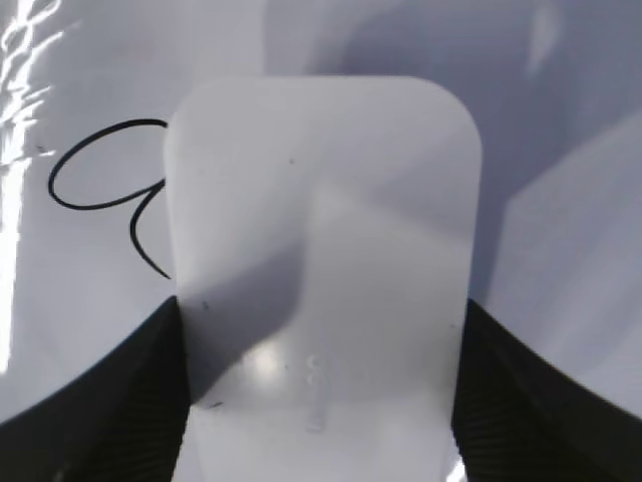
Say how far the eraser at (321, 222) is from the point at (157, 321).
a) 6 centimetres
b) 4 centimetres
b
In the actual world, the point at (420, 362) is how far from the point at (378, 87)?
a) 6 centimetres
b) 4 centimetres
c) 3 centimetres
a
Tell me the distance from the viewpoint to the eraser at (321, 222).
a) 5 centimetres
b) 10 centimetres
b
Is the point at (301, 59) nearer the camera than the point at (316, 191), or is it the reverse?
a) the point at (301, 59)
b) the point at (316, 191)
b
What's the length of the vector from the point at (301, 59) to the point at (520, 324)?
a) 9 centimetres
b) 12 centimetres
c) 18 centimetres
b
